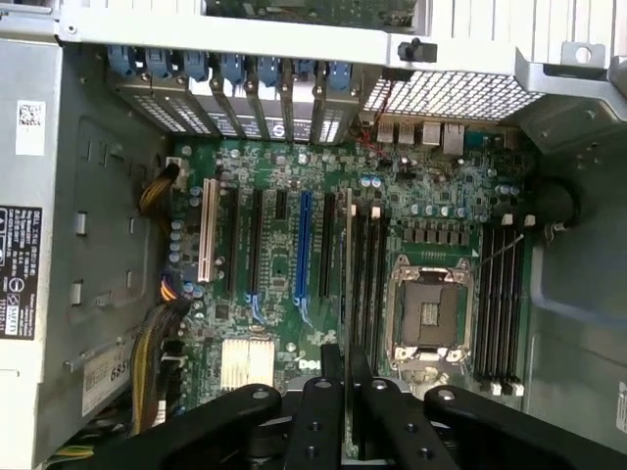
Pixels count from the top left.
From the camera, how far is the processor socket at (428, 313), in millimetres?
342 mm
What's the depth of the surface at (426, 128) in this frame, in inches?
12.3 in
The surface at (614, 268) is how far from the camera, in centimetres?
25.6 cm
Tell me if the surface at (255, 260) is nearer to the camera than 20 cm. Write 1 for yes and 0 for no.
0
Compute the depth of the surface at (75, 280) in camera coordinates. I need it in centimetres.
21.0 cm
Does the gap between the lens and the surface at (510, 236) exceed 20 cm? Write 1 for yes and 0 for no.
1
